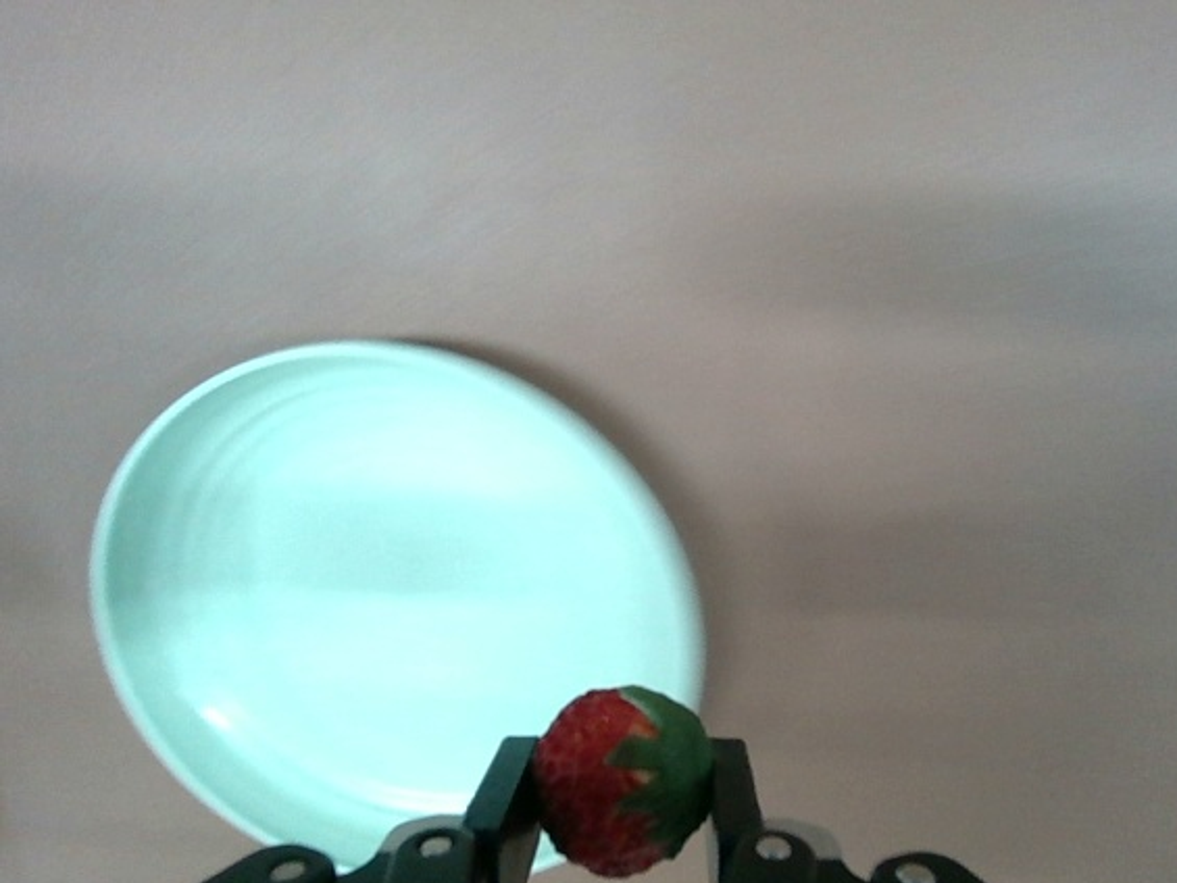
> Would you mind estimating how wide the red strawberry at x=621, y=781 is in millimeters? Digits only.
30
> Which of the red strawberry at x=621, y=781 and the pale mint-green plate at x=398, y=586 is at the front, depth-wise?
red strawberry
